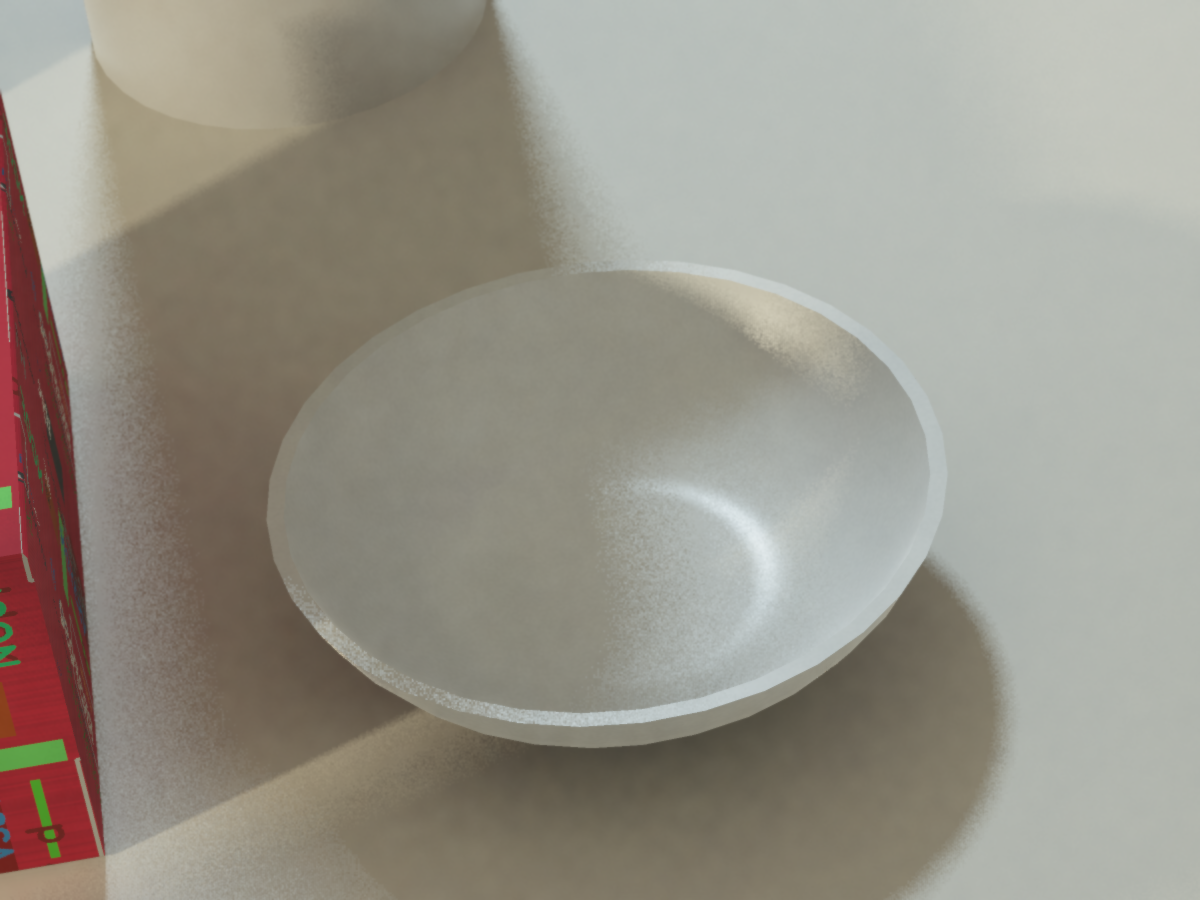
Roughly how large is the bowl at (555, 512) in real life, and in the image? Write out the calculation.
Actual size ≈ 11.8 cm
Edges: (276, 564), (943, 442)
Size in pixels = √((943 - 276)² + (564 - 442)²) = 678 px
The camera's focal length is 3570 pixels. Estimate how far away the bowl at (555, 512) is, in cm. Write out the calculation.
Depth = focal length · actual size / size in pixels = 3570 · 11.8 / 678 = 62.1 cm
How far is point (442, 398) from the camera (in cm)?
66.3
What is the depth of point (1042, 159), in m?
0.73
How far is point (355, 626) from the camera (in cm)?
62.1
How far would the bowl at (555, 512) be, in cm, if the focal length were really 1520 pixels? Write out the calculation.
Depth = focal length · actual size / size in pixels = 1520 · 11.8 / 678 = 26.5 cm
